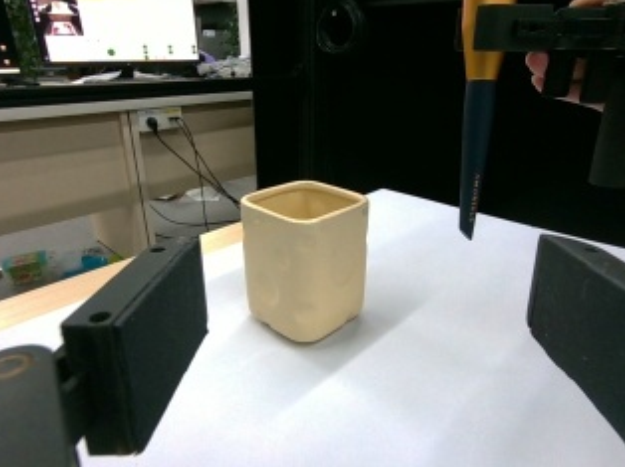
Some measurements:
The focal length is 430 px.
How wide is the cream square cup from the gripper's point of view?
Just about 9.5 cm.
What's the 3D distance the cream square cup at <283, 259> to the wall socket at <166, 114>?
Roughly 137.9 cm.
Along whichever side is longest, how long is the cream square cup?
About 13.7 cm, I think.
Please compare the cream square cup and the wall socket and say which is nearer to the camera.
The cream square cup is closer to the camera.
